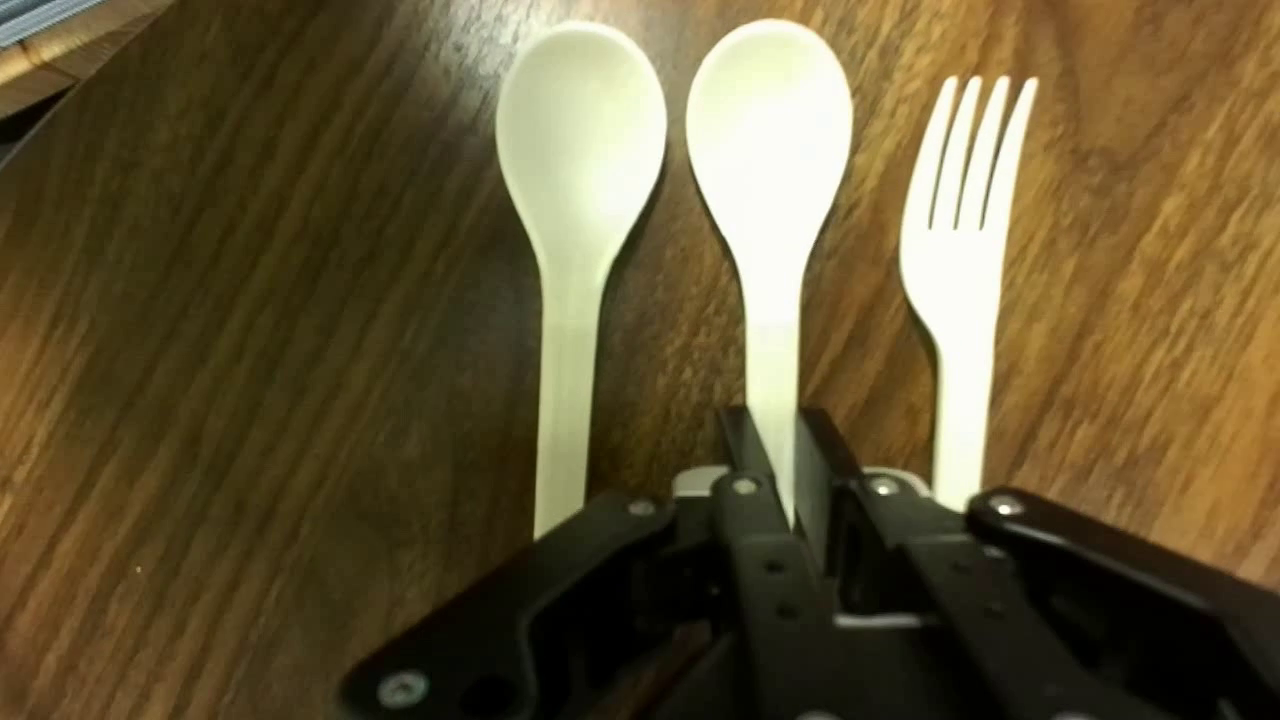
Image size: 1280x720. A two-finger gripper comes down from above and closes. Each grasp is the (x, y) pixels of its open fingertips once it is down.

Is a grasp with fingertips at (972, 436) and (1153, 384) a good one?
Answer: No

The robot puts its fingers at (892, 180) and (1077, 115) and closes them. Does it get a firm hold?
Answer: Yes

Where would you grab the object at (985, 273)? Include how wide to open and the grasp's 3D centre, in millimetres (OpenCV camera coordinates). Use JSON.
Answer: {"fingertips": [[865, 352], [1021, 378]], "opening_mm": 39, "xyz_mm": [72, 0, 176]}

